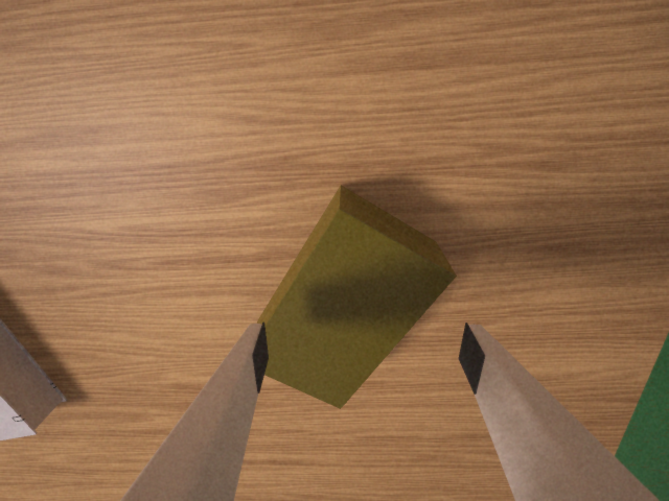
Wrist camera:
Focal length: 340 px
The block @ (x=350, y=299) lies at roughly 15 centimeters from the camera.
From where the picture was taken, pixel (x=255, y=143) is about 16 centimeters away.
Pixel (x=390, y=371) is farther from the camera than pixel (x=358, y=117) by 6 centimeters.
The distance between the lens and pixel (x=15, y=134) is 16 centimeters.
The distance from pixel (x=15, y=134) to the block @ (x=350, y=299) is 17 centimeters.
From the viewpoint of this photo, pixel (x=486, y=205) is 16 centimeters away.
